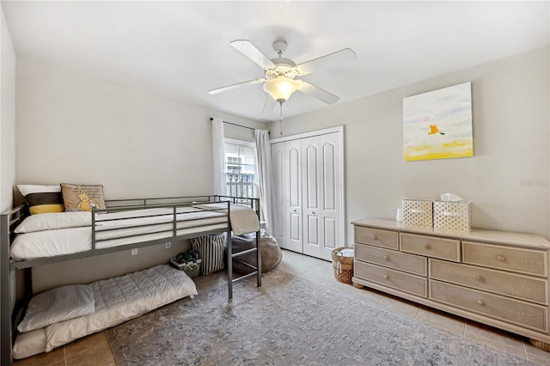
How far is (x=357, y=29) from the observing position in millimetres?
1865

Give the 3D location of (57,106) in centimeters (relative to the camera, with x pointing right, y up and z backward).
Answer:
(-234, 82, -245)

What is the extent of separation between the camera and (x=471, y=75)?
2.54 m

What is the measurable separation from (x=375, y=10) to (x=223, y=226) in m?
2.43

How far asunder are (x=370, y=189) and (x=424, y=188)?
68 cm

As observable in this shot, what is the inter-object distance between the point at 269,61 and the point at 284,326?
2.30m

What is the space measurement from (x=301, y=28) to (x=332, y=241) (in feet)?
10.0

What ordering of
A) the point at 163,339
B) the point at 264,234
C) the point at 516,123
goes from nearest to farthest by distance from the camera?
the point at 163,339, the point at 516,123, the point at 264,234

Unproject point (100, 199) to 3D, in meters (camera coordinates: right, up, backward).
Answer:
(-1.96, -0.19, -2.55)

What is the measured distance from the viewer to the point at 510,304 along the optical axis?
1.95 metres

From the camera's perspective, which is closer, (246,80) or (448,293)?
(448,293)

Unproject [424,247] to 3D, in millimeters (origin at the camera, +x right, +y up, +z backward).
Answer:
(1562, -676, -2377)

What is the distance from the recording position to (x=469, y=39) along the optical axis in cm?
203

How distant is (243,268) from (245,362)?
5.30 ft

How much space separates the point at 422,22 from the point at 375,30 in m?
0.34

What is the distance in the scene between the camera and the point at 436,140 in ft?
8.95

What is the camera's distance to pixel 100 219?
1.94 meters

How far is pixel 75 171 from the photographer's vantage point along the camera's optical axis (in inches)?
100

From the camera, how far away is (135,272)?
2875 millimetres

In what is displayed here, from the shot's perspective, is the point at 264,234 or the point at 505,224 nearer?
the point at 505,224

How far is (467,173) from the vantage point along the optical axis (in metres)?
2.57

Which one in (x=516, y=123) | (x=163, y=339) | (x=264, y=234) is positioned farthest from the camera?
(x=264, y=234)

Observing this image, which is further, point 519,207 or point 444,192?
point 444,192
